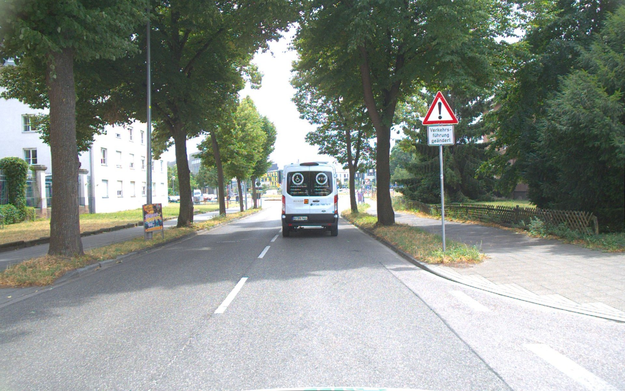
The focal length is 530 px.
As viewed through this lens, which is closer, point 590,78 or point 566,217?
point 566,217

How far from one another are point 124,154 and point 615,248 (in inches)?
1895

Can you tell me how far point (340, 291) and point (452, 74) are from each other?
11.4m

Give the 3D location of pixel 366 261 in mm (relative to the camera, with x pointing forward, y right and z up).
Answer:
(11907, 1106, -1499)

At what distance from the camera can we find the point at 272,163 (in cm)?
5464

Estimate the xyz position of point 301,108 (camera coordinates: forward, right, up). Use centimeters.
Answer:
(3348, -105, 510)

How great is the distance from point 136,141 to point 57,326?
52435 millimetres

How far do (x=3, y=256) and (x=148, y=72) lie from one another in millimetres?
7109

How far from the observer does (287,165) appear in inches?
700

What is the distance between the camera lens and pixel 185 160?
2337 centimetres

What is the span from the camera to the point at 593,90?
13.1 metres

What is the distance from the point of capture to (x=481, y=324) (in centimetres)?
610

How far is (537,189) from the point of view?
1898 centimetres

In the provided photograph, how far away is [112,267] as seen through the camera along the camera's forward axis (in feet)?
38.7

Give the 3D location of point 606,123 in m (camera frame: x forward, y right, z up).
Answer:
(12.16, 6.67, 1.52)

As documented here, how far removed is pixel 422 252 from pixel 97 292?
21.9 ft

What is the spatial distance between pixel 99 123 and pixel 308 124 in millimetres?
13499

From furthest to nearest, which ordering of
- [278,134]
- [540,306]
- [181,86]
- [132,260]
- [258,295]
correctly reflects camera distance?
[278,134] → [181,86] → [132,260] → [258,295] → [540,306]

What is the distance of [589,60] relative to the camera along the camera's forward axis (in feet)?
50.7

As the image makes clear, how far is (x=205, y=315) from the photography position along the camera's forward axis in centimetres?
671

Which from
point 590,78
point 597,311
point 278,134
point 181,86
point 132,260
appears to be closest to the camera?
point 597,311

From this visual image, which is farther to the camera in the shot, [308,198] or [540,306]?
[308,198]
